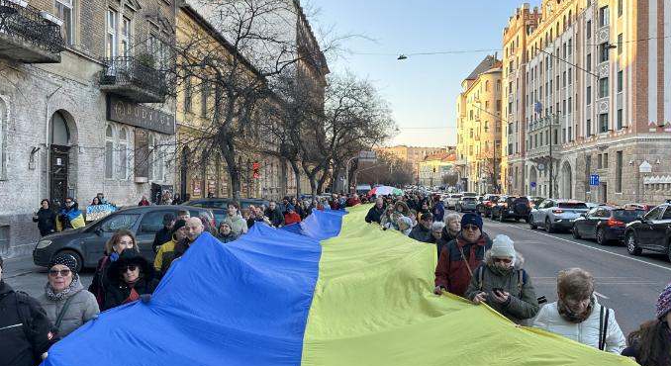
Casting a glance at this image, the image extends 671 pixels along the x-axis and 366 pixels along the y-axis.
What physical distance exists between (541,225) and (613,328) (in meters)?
29.7

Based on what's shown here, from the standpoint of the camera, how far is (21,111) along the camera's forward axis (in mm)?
17435

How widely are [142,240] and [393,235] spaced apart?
5.88m

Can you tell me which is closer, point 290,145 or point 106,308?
point 106,308

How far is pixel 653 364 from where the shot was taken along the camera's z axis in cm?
322

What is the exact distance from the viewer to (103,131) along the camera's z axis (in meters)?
22.4

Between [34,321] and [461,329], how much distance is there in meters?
2.94

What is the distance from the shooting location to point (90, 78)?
21.4m

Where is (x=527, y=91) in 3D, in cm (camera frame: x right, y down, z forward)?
(2472, -1178, 8058)

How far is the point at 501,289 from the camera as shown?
5135 millimetres

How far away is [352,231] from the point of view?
16230 mm

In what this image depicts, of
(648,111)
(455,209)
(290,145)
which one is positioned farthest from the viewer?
(455,209)

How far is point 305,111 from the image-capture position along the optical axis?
25799mm

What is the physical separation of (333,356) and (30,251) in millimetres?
15505

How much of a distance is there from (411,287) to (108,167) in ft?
62.7

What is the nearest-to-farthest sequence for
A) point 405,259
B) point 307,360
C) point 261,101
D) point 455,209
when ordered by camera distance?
1. point 307,360
2. point 405,259
3. point 261,101
4. point 455,209

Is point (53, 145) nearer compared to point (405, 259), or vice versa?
point (405, 259)

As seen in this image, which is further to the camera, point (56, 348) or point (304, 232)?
point (304, 232)

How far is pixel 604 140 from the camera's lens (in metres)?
52.2

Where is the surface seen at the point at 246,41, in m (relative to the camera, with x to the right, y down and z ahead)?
(-3.08, -4.93, 21.40)

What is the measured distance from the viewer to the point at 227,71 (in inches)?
856

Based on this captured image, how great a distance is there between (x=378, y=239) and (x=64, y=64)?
13.2 meters

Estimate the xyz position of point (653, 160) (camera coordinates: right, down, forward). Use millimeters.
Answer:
(23249, -1628, 46155)
